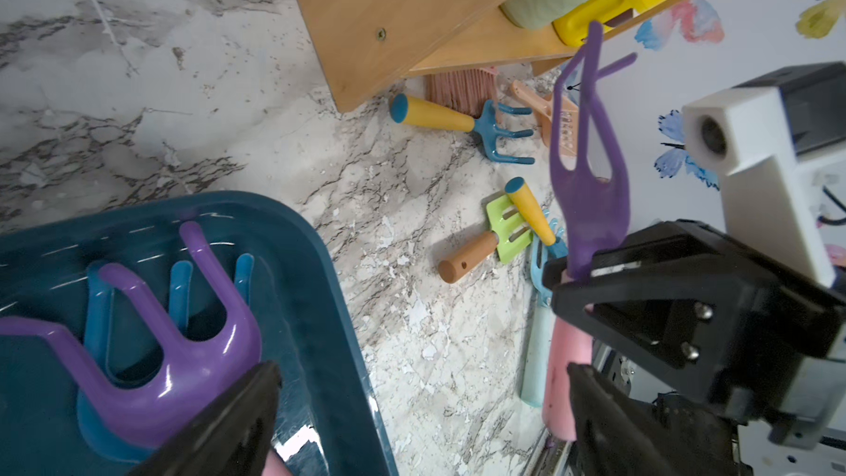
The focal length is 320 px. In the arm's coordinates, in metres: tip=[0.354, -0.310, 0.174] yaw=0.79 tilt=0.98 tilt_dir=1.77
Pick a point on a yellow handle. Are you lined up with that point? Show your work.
Yellow handle: pixel (414, 111)
Where the gripper would land, going straight down: (275, 338)
Gap right in the image ~ 0.093 m
Gap up in the image ~ 0.178 m
Image right, in the arm's axes = (cos(yaw), sin(yaw)) = (cos(0.79), sin(0.79)) = (0.704, 0.710)
Image up, in the arm's axes = (-sin(yaw), cos(yaw)) = (-0.710, 0.704)
Move = gap right * image right + gap up * image up = 0.093 * (0.704, 0.710) + 0.178 * (-0.710, 0.704) = (-0.061, 0.191) m
Goal = tip + move = (0.354, -0.310) + (-0.061, 0.191) = (0.293, -0.119) m
Length of the move = sqrt((-0.061)**2 + 0.191**2) = 0.201 m
Lined up (within 0.02 m)? 0.201 >= 0.02, so no
